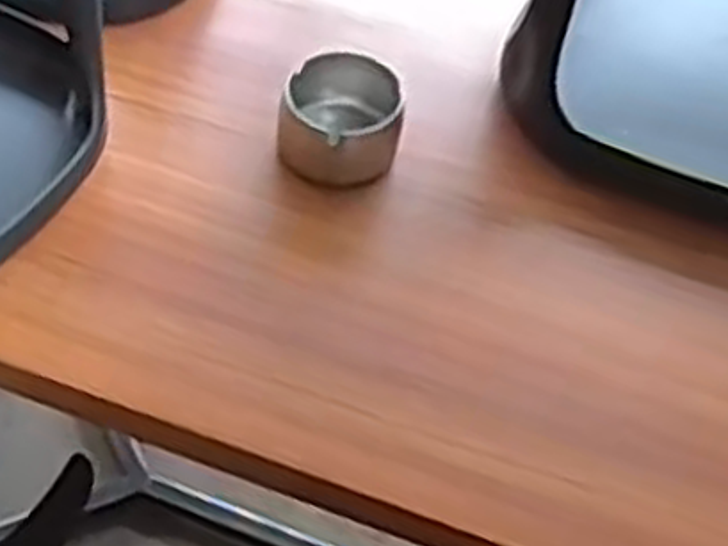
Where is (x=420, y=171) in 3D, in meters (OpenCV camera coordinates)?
(0.037, -0.071, 0.897)

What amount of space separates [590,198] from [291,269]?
0.707 feet

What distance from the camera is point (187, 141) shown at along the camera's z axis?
86.3 cm

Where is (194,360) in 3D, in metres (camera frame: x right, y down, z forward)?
(-0.108, 0.056, 0.780)

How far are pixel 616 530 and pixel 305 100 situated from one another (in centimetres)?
34.8

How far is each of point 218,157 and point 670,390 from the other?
1.107 ft

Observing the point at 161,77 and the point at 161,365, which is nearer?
the point at 161,365

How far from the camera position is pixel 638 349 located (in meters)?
0.856

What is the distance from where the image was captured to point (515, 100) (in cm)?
89.8

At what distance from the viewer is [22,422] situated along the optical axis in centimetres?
149.2

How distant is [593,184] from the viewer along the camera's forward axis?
0.894m

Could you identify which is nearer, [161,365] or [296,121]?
[161,365]

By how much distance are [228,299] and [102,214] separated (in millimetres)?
104

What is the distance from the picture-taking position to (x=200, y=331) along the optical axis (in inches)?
31.14

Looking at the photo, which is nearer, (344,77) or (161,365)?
(161,365)

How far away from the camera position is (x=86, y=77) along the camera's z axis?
793mm

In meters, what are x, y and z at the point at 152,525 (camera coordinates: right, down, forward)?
(-0.265, 0.318, 1.515)

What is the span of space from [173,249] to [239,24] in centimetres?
25.8

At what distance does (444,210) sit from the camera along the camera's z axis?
88.1 centimetres

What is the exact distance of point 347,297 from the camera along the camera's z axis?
0.832m

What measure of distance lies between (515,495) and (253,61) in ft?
1.270
